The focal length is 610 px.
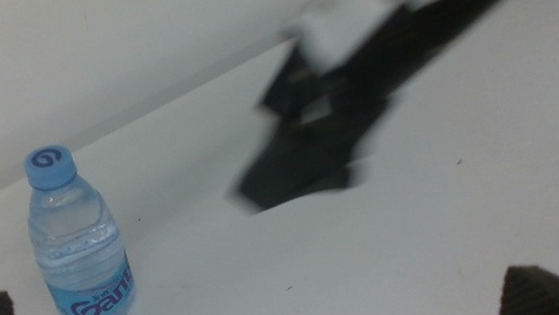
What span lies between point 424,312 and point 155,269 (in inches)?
8.96

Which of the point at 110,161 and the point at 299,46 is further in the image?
the point at 110,161

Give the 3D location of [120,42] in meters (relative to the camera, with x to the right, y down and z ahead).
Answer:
(-0.179, -0.129, 0.683)

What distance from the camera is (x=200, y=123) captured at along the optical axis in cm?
67.3

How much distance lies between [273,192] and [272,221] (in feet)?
0.801

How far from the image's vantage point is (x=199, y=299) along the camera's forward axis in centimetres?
50.5

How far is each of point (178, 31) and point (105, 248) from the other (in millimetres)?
366

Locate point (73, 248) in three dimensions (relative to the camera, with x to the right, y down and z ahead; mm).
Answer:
(-146, 64, 424)

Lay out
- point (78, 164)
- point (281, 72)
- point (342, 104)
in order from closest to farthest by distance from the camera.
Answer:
point (342, 104) < point (281, 72) < point (78, 164)

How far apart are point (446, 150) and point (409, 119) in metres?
0.059

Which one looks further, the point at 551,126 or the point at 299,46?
the point at 551,126

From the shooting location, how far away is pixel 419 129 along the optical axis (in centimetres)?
65.7

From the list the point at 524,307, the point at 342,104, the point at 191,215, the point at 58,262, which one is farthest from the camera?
the point at 191,215

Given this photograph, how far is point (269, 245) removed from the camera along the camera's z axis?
0.545 m

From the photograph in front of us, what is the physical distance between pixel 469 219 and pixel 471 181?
1.95 inches

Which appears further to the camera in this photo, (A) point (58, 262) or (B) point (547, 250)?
(B) point (547, 250)

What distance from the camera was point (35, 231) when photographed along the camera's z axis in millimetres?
418

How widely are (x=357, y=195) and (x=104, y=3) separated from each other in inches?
13.08

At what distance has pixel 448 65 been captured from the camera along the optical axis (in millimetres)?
741

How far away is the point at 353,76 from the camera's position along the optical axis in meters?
0.316

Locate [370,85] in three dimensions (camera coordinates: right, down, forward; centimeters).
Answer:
(4.6, -3.6, 31.3)

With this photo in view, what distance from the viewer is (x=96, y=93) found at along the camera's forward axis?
2.276 ft

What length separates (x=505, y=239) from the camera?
21.40 inches
